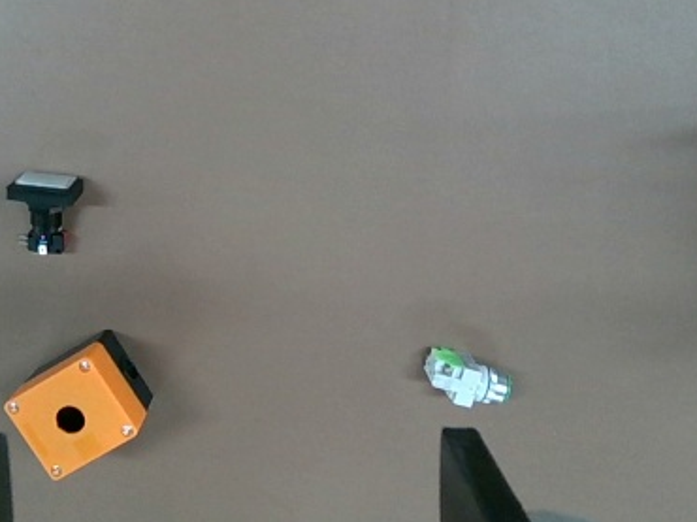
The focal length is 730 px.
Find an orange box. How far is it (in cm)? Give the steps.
Pixel: (87, 400)
Edge pixels: (27, 441), (136, 371)
Span in the image = √((136 - 27)² + (441 - 371)²) = 130 px
Physical span ≈ 9.4 cm
Distance from the camera = focal length × physical span / span in the image = 730 × 9.4 / 130 = 52.8 cm
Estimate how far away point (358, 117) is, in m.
0.564
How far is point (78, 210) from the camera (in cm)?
58.1
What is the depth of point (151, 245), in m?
0.583
